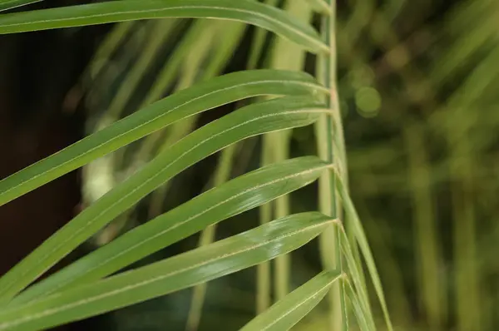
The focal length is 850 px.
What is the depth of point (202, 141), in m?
0.58
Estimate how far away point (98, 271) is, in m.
0.52
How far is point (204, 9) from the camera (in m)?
0.62
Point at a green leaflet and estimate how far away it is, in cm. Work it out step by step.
Position in the image: (183, 224)
Edge pixels: (11, 303), (318, 159)
Size in the image = √((318 - 11)² + (303 - 159)²) = 339 px
Real size ≈ 22.0 cm
Distance from the camera = focal length × real size / size in the image = 850 × 22.0 / 339 = 55.2 cm
